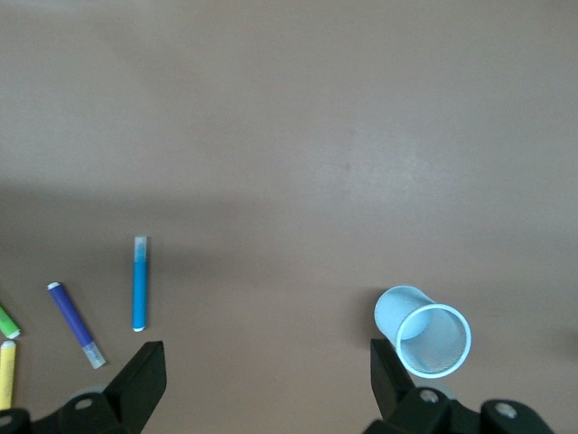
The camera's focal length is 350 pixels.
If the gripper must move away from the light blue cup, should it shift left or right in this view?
Left.
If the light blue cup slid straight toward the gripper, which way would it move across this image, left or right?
Left.
